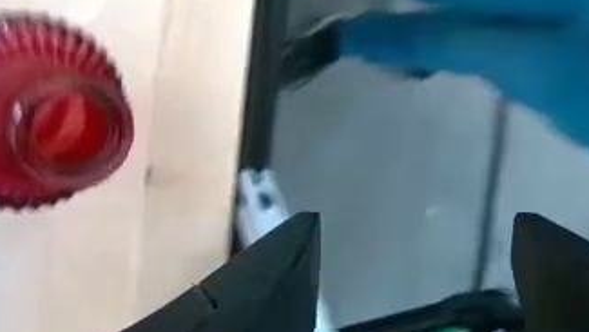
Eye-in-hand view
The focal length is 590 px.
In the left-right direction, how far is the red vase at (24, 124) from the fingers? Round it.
left 10 centimeters
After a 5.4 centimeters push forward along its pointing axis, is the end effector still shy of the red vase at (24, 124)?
nope
